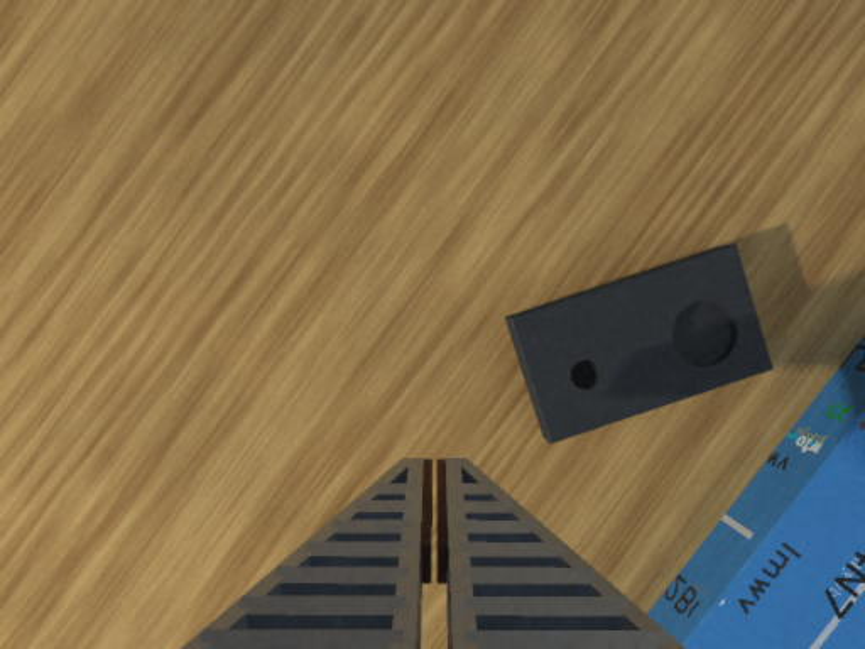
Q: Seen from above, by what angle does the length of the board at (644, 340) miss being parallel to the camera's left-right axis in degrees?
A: 18°
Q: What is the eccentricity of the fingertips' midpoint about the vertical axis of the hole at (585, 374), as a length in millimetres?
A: 46 mm
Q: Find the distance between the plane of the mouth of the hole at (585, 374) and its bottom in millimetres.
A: 7 mm
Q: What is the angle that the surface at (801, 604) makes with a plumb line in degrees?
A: 90°
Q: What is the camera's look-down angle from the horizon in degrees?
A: 87°
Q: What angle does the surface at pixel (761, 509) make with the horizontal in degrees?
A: 90°
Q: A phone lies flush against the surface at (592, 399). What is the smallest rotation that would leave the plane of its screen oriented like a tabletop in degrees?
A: 0°
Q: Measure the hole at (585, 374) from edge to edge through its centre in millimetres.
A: 8 mm
